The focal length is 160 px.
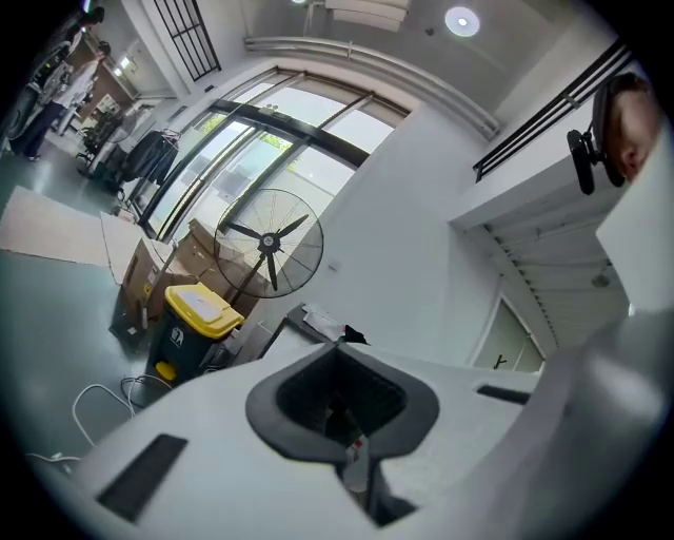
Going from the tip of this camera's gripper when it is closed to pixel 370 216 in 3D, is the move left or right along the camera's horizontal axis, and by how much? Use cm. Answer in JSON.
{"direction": "right", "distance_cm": 33.2}

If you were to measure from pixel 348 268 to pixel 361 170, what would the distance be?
1109mm

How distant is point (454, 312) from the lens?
150.2 centimetres

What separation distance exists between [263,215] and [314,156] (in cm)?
150.0

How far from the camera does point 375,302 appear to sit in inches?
56.04

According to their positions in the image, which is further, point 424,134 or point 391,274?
point 424,134

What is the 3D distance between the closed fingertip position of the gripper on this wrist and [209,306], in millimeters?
974

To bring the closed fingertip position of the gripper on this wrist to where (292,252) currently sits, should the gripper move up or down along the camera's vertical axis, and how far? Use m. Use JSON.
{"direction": "up", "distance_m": 0.175}

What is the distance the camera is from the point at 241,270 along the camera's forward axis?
3.786ft

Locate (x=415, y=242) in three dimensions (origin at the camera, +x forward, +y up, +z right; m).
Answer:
(1.527, 0.273, 0.819)

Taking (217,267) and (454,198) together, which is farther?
(454,198)

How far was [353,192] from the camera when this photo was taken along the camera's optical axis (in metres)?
1.537

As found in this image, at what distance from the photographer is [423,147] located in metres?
1.732

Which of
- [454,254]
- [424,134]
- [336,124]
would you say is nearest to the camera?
[454,254]

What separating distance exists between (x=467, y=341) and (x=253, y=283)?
2.365 meters

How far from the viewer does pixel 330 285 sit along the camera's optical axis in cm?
141.4

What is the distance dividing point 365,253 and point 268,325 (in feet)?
3.632

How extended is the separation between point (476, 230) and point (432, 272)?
996 millimetres

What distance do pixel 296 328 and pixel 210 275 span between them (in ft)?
3.624

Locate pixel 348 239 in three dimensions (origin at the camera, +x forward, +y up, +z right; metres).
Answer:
(1.473, 0.268, 0.113)

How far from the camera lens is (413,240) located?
1.526 metres

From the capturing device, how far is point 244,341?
1.237 metres

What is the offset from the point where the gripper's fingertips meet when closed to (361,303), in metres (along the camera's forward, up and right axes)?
(1.303, -0.263, 0.226)

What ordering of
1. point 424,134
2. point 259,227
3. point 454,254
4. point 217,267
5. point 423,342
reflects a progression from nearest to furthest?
point 259,227
point 217,267
point 423,342
point 454,254
point 424,134

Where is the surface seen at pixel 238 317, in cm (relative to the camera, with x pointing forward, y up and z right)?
(90.1, -31.7, -62.3)

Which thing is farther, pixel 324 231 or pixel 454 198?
pixel 454 198

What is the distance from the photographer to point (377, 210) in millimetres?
1532
